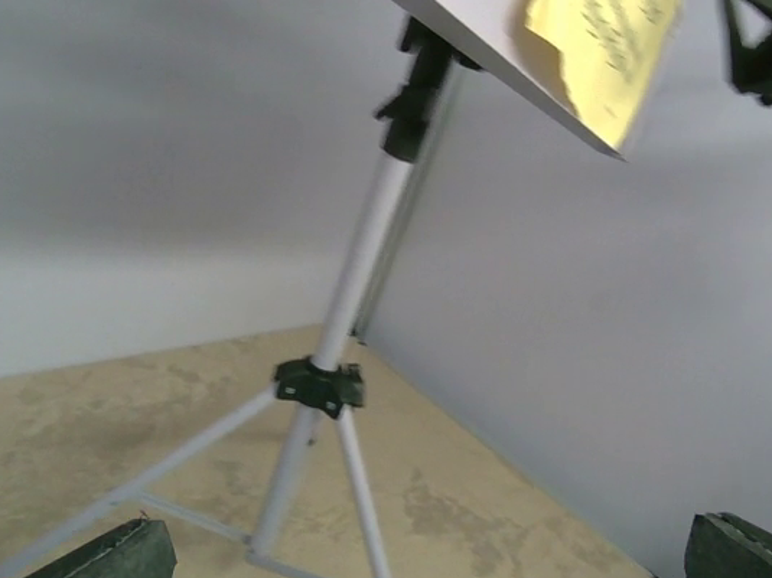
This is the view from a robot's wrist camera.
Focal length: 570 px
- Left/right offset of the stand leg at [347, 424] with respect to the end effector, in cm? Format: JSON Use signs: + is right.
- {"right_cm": -6}
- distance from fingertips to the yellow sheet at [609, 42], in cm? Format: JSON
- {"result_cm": 38}
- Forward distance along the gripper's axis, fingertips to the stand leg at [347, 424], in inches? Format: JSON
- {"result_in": 11}
